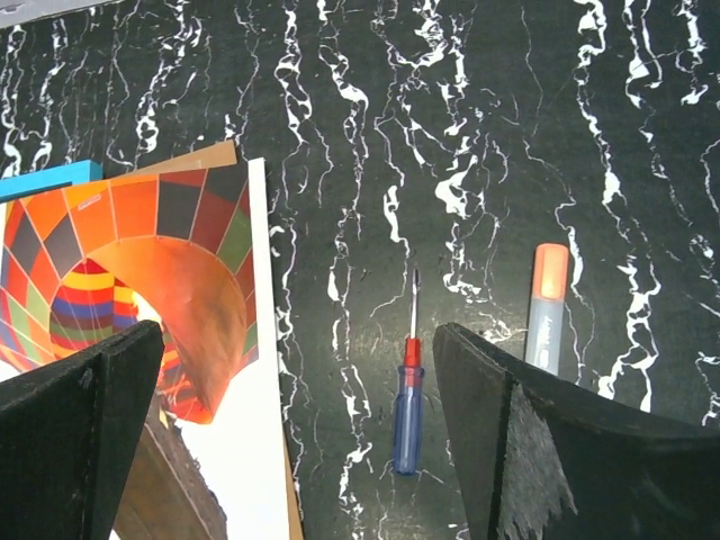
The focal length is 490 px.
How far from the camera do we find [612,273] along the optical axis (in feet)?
1.302

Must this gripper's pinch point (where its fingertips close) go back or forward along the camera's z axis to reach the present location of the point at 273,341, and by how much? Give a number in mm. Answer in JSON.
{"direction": "forward", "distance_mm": 268}

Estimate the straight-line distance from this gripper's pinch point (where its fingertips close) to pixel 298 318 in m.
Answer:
0.279

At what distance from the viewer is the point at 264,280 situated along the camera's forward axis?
430mm

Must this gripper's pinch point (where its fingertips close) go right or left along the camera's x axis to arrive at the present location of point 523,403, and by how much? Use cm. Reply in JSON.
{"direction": "right", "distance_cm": 5.0}

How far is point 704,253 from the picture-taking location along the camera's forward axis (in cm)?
39.1

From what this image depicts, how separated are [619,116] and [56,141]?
0.558 m

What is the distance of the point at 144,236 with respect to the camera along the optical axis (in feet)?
1.461

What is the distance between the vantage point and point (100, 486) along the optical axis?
104 millimetres

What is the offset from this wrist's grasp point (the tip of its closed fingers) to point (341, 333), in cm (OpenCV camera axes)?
(0.4, 3.5, 26.8)

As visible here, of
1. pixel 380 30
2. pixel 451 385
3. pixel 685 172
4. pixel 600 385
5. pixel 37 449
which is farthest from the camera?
pixel 380 30

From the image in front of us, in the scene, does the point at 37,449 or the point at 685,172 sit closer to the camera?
the point at 37,449

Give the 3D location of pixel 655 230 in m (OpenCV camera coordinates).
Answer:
(0.231, -0.031, 0.400)

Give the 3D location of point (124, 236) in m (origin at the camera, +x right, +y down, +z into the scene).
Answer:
(-0.224, -0.032, 0.445)

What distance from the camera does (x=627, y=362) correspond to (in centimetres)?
38.0

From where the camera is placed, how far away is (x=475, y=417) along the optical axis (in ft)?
0.378

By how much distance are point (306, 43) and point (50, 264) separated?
335mm

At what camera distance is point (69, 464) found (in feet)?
0.295

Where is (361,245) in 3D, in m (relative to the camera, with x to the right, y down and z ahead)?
(0.000, -0.021, 0.432)

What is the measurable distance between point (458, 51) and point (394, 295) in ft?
0.782

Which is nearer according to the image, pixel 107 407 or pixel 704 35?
pixel 107 407

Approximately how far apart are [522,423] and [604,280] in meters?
0.345

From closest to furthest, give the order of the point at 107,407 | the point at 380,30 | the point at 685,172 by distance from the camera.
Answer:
1. the point at 107,407
2. the point at 685,172
3. the point at 380,30

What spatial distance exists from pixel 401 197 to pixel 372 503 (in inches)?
10.02

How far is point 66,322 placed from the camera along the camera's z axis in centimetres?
42.8

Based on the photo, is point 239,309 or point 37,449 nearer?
point 37,449

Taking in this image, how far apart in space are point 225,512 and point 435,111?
39.1cm
